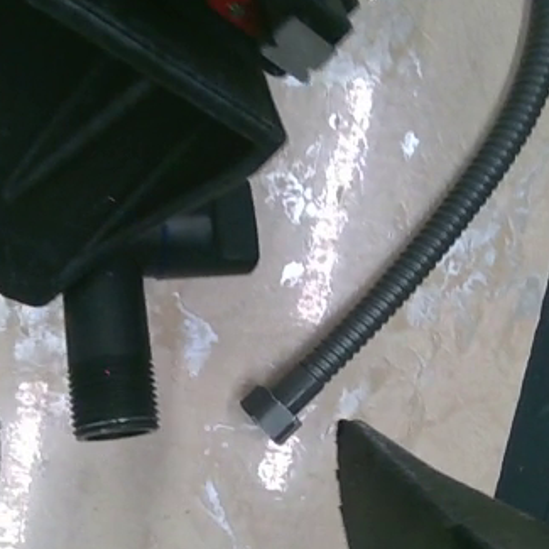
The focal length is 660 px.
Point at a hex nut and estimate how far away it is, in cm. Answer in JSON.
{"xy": [271, 413], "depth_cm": 24.9}
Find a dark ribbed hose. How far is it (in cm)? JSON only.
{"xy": [455, 213], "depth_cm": 25.5}
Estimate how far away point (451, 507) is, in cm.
9.4
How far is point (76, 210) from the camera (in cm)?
12.6
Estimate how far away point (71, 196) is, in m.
0.123
